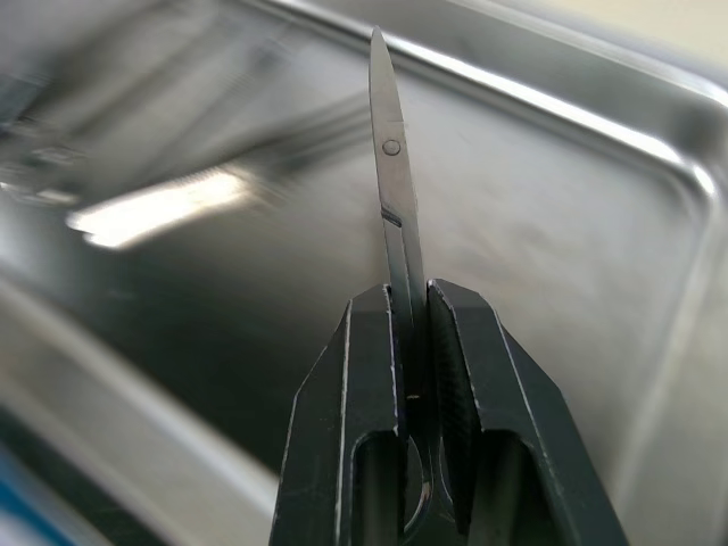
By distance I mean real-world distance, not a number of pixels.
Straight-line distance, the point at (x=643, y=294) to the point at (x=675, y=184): 51 millimetres.
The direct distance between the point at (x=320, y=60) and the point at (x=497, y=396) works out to 171 millimetres.
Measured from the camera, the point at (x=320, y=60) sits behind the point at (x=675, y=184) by 30 millimetres.
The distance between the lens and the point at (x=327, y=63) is 190 millimetres.
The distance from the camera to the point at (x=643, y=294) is 139 millimetres.
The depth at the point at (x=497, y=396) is 62 millimetres.
